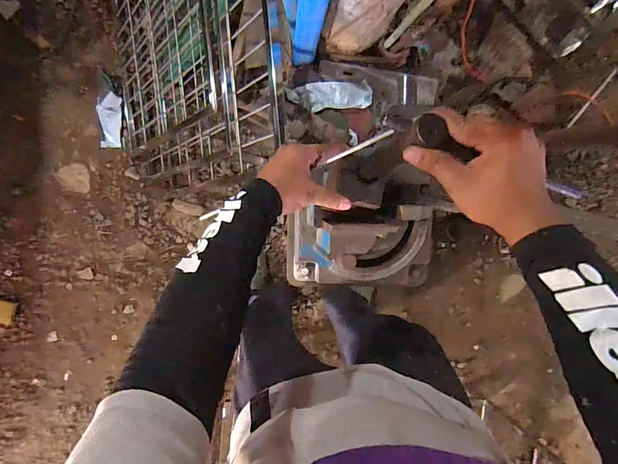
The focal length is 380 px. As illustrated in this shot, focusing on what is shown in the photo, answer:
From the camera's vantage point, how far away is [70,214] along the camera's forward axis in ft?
4.06

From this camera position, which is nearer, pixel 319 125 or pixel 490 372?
pixel 319 125

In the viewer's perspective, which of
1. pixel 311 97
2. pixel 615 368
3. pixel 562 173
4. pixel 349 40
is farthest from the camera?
pixel 562 173

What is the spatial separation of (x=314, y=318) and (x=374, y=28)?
989mm

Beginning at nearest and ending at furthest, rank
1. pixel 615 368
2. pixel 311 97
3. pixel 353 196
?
1. pixel 615 368
2. pixel 353 196
3. pixel 311 97

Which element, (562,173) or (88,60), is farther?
(562,173)

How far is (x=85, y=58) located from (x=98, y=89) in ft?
0.34

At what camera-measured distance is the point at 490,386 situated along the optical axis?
4.681ft

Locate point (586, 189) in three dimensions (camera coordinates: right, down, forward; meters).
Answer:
(0.970, -0.150, 1.437)

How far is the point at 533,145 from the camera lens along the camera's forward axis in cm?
37.4

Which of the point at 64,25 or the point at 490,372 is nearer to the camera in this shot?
the point at 64,25

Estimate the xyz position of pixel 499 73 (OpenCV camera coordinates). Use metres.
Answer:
(0.607, -0.511, 1.285)

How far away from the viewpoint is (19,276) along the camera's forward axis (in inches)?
48.12

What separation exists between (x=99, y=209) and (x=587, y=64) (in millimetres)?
1631

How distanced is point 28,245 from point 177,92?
2.591 ft

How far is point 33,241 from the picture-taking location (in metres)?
1.22

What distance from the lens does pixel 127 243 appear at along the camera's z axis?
1265 mm

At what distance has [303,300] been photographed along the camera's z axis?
1.37 meters

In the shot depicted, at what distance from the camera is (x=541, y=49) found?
127.7cm

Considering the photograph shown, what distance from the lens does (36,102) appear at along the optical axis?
1.19 m

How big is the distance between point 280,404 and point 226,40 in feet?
2.25

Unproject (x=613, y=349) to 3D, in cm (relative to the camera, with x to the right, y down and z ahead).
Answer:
(22.8, 8.9, 30.9)

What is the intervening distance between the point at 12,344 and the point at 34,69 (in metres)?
0.92
